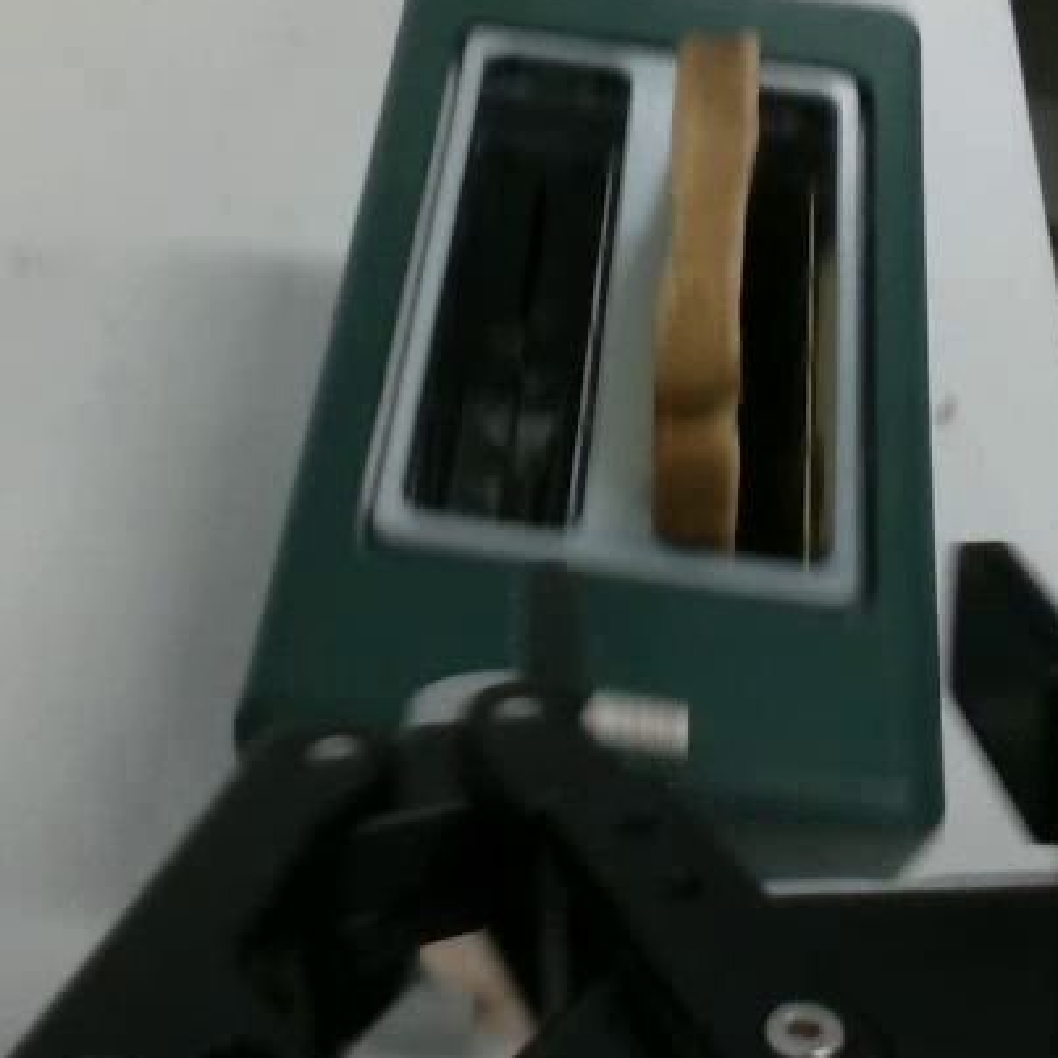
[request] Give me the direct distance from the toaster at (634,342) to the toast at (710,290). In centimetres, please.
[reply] About 5.0 centimetres
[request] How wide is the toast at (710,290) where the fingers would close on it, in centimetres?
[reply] About 1.4 centimetres
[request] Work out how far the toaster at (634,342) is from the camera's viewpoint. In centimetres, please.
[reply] About 31.9 centimetres
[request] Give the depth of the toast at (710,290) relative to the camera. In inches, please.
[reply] About 10.6 inches
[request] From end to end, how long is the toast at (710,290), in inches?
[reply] About 3.9 inches
